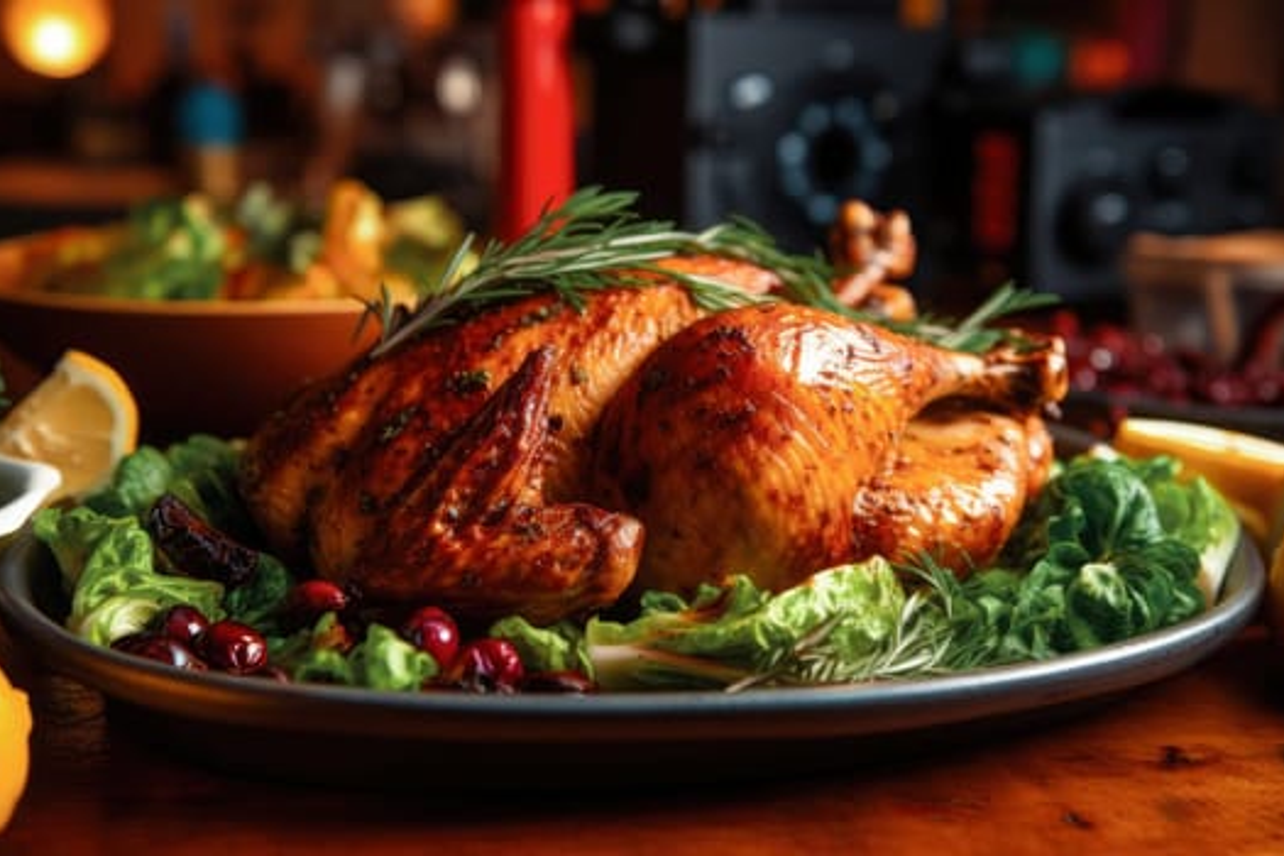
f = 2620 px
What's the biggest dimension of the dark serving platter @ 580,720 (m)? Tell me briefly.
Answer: Maybe 0.372 m.
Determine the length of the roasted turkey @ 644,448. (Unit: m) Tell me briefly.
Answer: 0.280 m or so.
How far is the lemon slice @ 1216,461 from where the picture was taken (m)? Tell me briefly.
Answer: The camera is 1.049 m from the lemon slice @ 1216,461.
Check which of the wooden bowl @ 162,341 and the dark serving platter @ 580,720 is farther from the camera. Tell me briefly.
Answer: It would be the wooden bowl.
